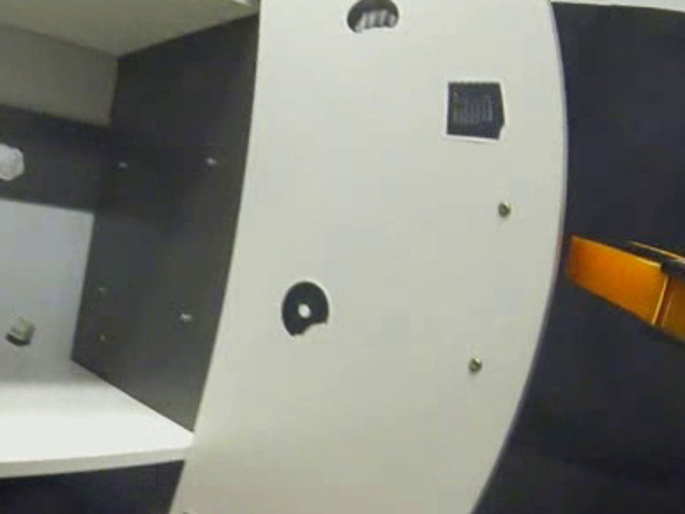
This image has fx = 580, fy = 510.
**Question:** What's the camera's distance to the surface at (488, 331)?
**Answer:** about 307 mm

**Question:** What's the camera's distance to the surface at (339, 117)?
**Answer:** about 398 mm

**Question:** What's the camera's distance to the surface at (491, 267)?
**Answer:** about 315 mm

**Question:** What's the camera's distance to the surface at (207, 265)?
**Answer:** about 458 mm

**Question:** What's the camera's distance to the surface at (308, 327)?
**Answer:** about 376 mm

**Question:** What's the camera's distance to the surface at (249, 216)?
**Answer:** about 435 mm

